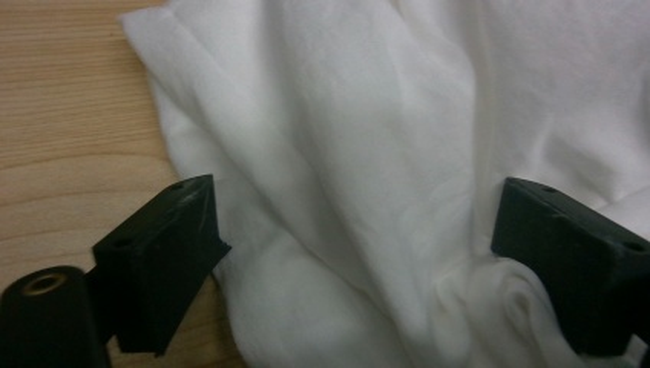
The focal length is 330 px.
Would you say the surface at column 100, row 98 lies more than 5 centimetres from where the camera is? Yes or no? yes
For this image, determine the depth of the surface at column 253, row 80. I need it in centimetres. 10 centimetres
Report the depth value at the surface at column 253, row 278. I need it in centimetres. 9 centimetres
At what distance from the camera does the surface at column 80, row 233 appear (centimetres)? 10 centimetres
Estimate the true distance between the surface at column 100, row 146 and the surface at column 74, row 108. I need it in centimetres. 2 centimetres
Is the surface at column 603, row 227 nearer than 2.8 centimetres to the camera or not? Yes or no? no
